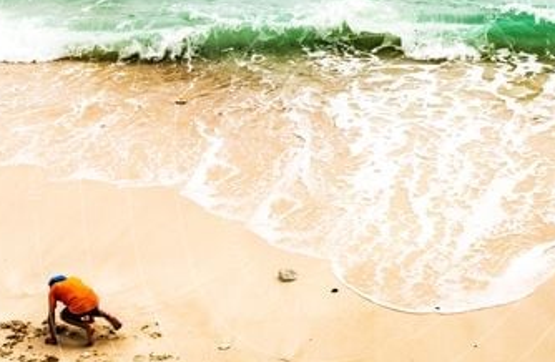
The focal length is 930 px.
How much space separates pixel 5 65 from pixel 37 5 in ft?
7.50

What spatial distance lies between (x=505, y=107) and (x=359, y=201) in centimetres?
313

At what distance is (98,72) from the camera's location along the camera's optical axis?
546 inches

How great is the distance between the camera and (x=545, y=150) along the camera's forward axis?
10.8 metres

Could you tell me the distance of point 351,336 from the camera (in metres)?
8.03

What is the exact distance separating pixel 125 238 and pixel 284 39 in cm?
569

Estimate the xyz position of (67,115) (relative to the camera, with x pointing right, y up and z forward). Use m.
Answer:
(-2.73, 0.86, 12.51)

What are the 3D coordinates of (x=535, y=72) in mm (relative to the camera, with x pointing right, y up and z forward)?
(3672, 1552, 12934)

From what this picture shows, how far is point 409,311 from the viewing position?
27.0ft

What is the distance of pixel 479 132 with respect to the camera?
11.3 meters

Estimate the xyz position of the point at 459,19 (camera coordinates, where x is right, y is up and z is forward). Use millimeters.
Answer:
(2886, 2574, 14547)

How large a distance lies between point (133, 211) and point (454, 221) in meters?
3.41

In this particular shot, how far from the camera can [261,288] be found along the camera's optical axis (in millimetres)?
8750

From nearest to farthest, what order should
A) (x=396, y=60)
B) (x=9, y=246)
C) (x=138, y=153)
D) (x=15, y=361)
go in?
1. (x=15, y=361)
2. (x=9, y=246)
3. (x=138, y=153)
4. (x=396, y=60)

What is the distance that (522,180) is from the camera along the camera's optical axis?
10.2 meters

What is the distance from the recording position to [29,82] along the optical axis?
13.6 m

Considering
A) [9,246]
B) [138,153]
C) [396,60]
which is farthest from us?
[396,60]

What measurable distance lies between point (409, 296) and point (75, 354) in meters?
2.94

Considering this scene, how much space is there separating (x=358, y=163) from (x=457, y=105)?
2.12m

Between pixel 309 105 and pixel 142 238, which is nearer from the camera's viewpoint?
pixel 142 238

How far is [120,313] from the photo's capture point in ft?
27.9

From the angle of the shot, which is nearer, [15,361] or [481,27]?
[15,361]

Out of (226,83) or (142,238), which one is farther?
(226,83)
